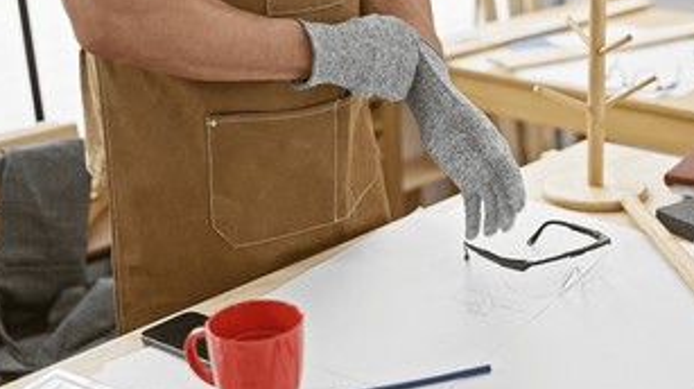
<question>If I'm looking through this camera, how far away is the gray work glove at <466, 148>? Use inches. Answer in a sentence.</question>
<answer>Relative to the camera, the gray work glove at <466, 148> sits at a depth of 64.7 inches.</answer>
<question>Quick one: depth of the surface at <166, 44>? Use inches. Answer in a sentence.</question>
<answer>The surface at <166, 44> has a depth from the camera of 60.5 inches.</answer>
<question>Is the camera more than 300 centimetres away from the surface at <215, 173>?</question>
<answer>no</answer>
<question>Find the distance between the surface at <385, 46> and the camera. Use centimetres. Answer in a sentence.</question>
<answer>The camera sees the surface at <385, 46> at a depth of 161.6 centimetres.</answer>
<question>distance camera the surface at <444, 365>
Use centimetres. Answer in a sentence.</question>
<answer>The camera is separated from the surface at <444, 365> by 144.5 centimetres.</answer>
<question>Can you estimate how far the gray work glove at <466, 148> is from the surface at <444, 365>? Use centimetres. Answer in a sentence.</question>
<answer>The segment joining the surface at <444, 365> and the gray work glove at <466, 148> has a length of 28.4 centimetres.</answer>
